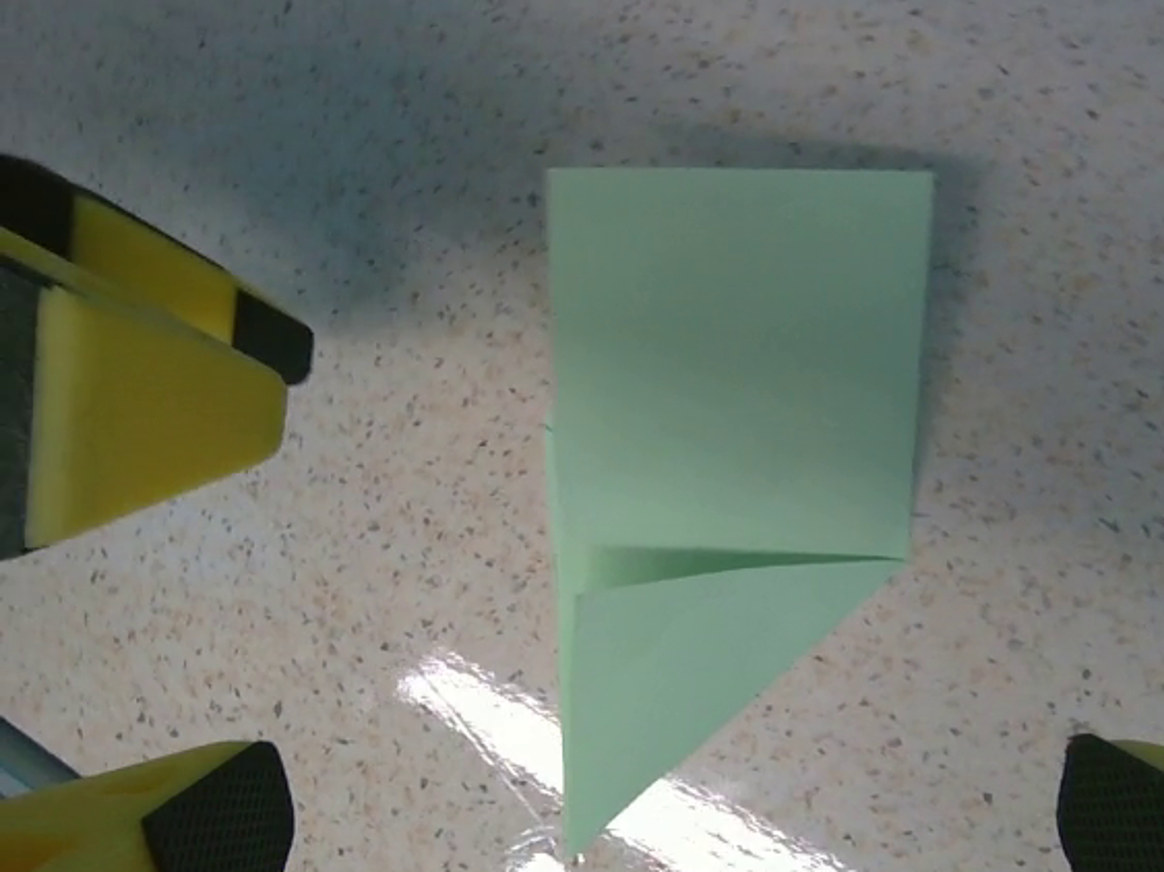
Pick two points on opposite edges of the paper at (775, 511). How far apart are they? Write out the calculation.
Actual size ≈ 9.7 cm
Endpoints: (553, 511), (908, 511)
Size in the image = 908 - 553 = 355 px
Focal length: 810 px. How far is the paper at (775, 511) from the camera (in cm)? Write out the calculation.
Depth = focal length × actual size / size in the image = 810 × 9.7 / 355 = 22.1 cm
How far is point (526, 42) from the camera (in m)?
0.27
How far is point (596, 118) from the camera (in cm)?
25.6
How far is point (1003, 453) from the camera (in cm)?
21.2
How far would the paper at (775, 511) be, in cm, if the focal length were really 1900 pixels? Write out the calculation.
Depth = focal length × actual size / size in the image = 1900 × 9.7 / 355 = 51.9 cm
